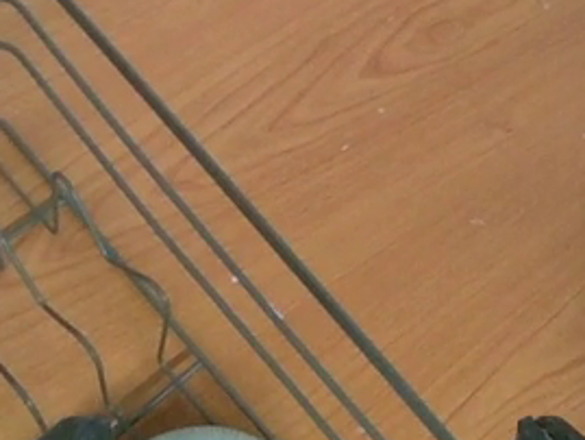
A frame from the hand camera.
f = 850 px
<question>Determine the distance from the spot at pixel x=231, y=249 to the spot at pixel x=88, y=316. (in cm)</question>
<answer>8.0</answer>
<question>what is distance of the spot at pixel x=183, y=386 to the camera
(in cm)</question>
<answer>41.3</answer>
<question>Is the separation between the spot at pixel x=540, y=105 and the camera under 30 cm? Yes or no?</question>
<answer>no</answer>
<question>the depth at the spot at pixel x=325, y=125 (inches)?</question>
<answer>19.3</answer>
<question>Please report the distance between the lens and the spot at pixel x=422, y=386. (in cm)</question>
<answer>43.8</answer>
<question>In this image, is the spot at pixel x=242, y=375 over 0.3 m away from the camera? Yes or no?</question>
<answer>yes</answer>
